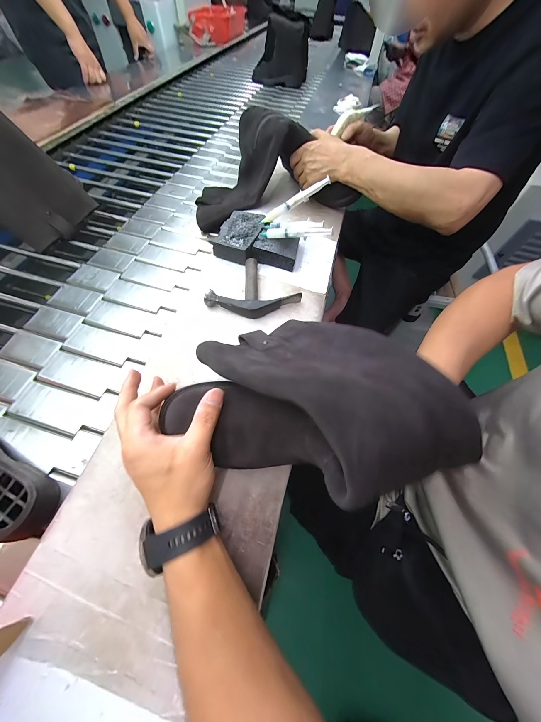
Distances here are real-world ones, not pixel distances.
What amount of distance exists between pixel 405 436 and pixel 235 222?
0.520 metres

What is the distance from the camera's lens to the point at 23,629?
22.4 cm

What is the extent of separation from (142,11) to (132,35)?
14.25 inches

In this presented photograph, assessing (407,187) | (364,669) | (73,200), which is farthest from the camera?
(364,669)

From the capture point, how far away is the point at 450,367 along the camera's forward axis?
299 millimetres

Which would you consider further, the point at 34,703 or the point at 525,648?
the point at 34,703

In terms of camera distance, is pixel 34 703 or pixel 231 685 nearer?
pixel 231 685

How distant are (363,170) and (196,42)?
6.688 feet

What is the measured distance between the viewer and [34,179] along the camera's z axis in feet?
1.715

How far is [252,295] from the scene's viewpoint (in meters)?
0.419

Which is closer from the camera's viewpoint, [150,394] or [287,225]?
[150,394]

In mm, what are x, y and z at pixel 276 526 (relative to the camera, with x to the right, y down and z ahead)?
(7, 193, 277)

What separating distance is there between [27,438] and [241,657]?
0.406 m

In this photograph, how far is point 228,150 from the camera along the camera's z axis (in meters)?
0.868

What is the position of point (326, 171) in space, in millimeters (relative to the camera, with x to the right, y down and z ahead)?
(122, -413, 517)

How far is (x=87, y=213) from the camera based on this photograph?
1.943ft

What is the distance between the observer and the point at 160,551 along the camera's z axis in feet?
0.651

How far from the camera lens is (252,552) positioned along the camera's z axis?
10.35 inches

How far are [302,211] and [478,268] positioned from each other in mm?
1108

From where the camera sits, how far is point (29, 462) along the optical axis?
13.52 inches

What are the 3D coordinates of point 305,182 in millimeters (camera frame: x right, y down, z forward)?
(82, -411, 547)

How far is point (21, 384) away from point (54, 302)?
7.21 inches

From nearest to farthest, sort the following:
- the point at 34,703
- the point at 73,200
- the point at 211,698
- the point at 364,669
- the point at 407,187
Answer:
the point at 211,698
the point at 34,703
the point at 407,187
the point at 73,200
the point at 364,669
